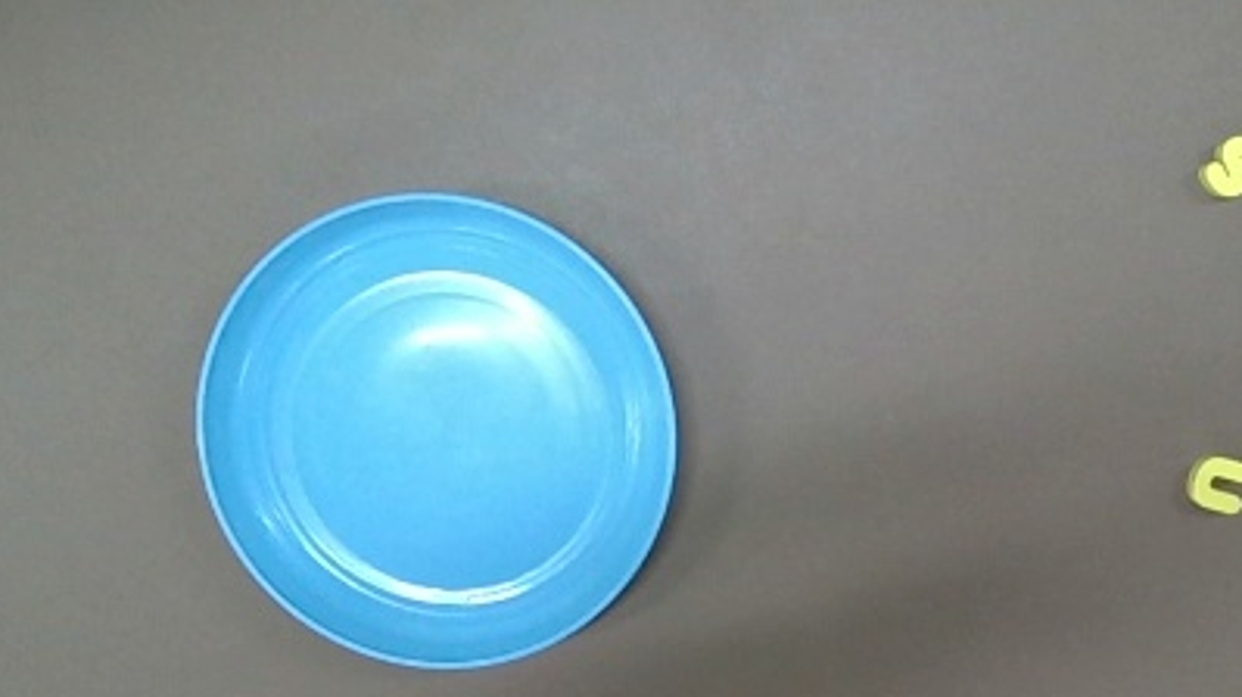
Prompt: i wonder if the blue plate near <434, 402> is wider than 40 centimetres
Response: No

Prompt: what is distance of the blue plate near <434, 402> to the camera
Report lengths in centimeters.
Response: 51.3

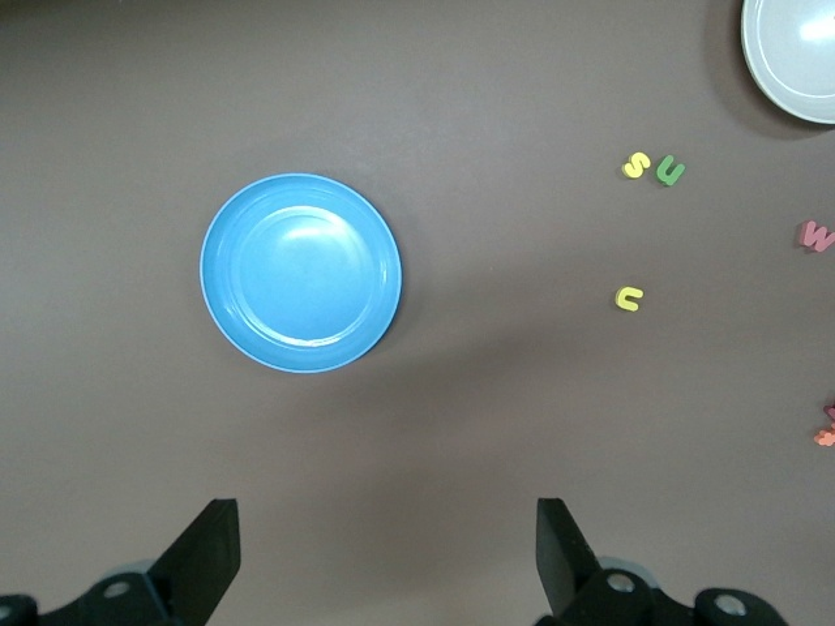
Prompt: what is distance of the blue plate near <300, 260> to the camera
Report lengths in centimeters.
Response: 51.2

